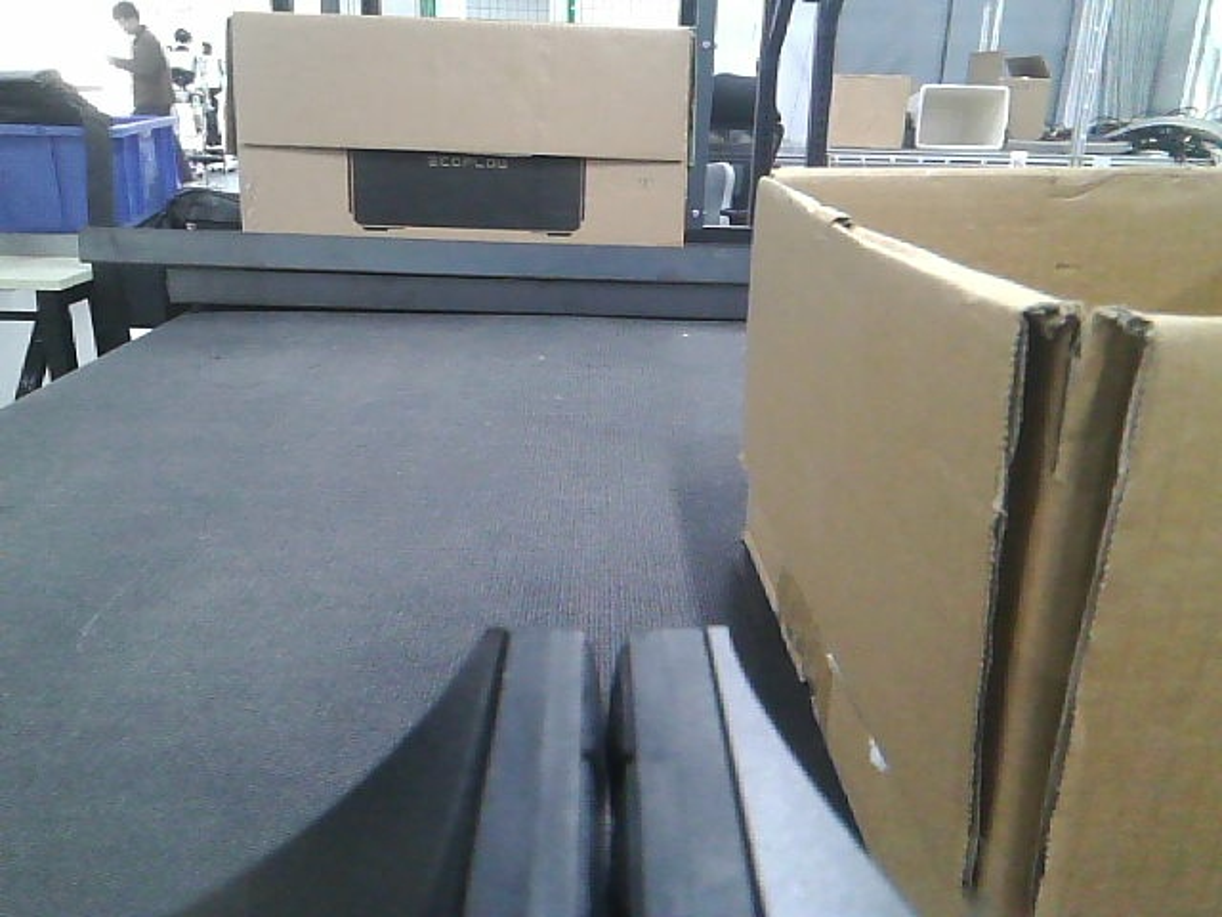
Which would the camera see as farther away: the black label or the blue crate? -> blue crate
If you stretched a string from the black label straight to the blue crate, how long would it be in meters? Digits only. -> 0.9
